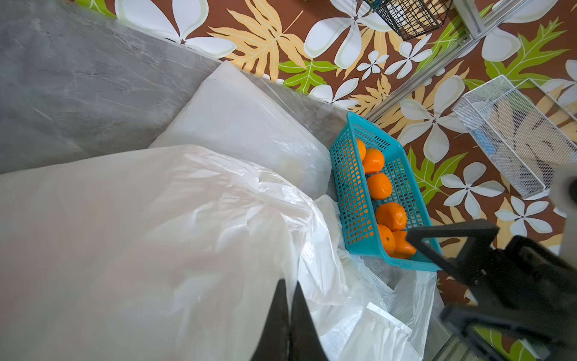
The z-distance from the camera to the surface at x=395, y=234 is four hundred eighty-eight millimetres.
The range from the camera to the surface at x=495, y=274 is one hundred ninety-seven millimetres.
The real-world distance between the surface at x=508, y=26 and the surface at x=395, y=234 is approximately six hundred thirty-eight millimetres.
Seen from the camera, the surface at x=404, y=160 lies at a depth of six hundred ten millimetres.
